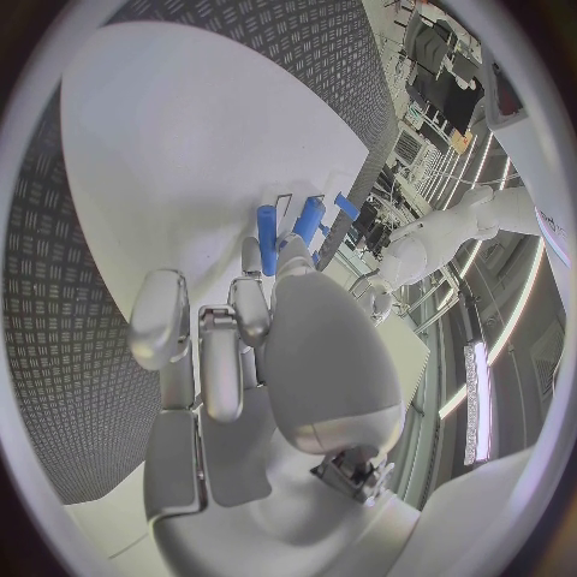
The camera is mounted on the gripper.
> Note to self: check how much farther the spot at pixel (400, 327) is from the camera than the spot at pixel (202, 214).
around 95.9 cm
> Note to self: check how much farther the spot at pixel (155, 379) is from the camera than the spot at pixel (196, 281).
around 2.7 cm
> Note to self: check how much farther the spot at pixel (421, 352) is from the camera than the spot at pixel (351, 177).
around 71.0 cm
